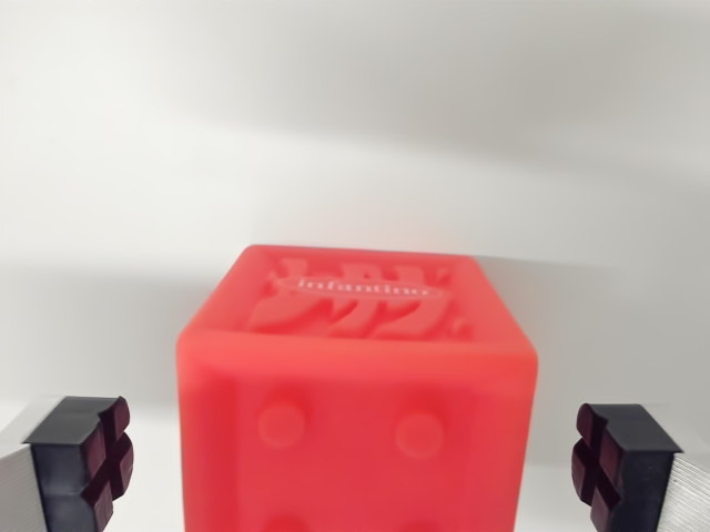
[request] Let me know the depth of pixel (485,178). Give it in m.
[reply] 0.125 m.
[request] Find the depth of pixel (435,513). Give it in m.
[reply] 0.091 m.
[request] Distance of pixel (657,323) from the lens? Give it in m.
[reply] 0.135 m.
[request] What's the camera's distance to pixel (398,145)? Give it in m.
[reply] 0.123 m.
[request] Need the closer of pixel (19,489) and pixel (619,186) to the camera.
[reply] Pixel (19,489).
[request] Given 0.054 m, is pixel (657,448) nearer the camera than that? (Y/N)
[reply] N.
